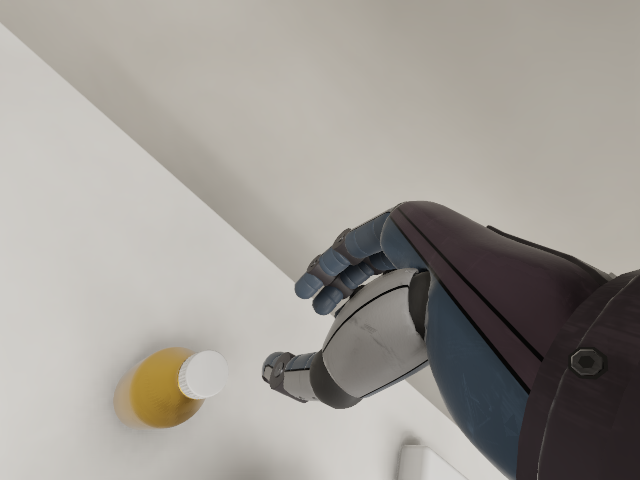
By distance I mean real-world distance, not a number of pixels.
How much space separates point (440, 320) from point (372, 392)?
0.035 metres

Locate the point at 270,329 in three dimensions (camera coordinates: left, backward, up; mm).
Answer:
(75, -472, -135)

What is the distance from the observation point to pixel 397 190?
0.593 meters

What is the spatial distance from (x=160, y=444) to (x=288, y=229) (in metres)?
0.498

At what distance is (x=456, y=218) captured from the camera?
0.299ft

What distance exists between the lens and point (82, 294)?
34.1cm

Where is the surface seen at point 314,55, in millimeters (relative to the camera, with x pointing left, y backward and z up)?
(9, -495, 292)

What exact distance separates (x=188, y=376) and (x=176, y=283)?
0.209 m

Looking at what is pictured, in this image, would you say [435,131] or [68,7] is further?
[68,7]

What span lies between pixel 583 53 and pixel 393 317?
20.03 inches

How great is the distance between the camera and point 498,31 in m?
0.404

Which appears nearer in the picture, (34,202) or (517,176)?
(34,202)

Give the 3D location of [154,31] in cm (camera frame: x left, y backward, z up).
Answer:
(29.6, -55.9, 37.2)

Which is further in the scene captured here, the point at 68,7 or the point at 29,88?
the point at 68,7

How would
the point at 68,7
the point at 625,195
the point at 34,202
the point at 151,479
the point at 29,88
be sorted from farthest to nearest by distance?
the point at 68,7 → the point at 625,195 → the point at 29,88 → the point at 34,202 → the point at 151,479

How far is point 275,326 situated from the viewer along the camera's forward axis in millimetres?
480

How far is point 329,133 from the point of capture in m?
0.568

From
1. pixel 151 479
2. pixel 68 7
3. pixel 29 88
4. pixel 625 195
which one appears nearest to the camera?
pixel 151 479

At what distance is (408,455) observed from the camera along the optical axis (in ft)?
1.677

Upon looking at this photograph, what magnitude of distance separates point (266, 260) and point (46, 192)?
29.2 cm

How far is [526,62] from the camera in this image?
41.3 centimetres

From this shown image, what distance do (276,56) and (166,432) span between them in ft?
1.798

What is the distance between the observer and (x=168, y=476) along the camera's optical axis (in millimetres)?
323
